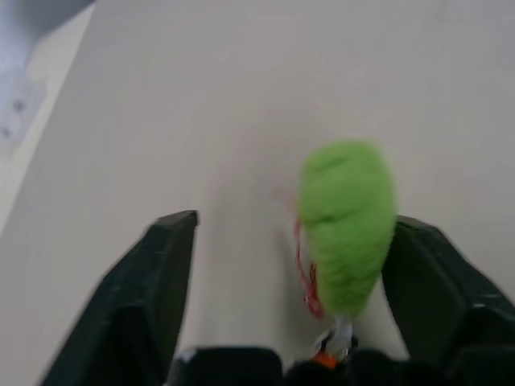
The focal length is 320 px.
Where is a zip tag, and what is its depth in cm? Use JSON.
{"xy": [348, 225], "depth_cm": 7.5}
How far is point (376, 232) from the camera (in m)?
0.075
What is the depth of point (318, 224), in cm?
7.7
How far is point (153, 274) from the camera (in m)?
0.065
